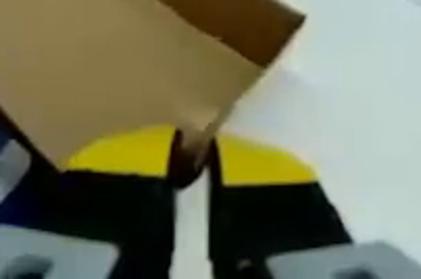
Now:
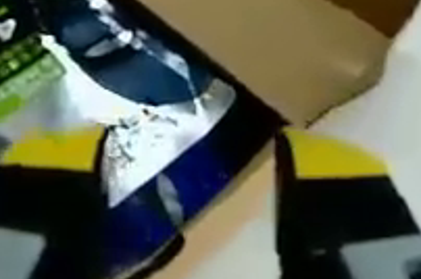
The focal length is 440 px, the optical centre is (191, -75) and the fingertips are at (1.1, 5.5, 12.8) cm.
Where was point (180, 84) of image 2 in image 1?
out of view
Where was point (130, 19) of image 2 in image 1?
out of view
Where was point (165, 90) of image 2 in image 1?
out of view
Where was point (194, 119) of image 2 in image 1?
out of view
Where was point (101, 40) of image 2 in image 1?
out of view
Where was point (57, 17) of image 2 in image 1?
out of view
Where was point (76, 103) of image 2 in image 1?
out of view
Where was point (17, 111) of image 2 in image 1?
out of view
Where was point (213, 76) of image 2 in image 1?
[9, 136]
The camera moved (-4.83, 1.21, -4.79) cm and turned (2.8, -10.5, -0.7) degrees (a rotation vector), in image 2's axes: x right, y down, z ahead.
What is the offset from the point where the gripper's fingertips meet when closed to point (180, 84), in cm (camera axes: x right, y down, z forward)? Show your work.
Match in image 1: out of view, so can't triangulate
Estimated depth ≈ 18.1 cm
Right of the camera ≈ -0.5 cm
Down from the camera ≈ 6.9 cm
Offset = (right, down, depth) − fingertips = (-0.5, 6.9, 18.1) − (1.1, 5.5, 12.8) = (-1.6, 1.4, 5.3) cm
Is that point where the fingertips would close? no
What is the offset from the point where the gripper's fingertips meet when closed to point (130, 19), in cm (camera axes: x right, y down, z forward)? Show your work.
Match in image 1: out of view, so can't triangulate
Estimated depth ≈ 21.6 cm
Right of the camera = (x − centre x) × depth / focal length = (130 − 191) × 21.6 / 440 = -3.0 cm
Down from the camera = (y − centre y) × depth / focal length = (19 − (-75)) × 21.6 / 440 = 4.6 cm
Offset = (right, down, depth) − fingertips = (-3.0, 4.6, 21.6) − (1.1, 5.5, 12.8) = (-4.1, -0.9, 8.8) cm
Is that point where the fingertips would close? no
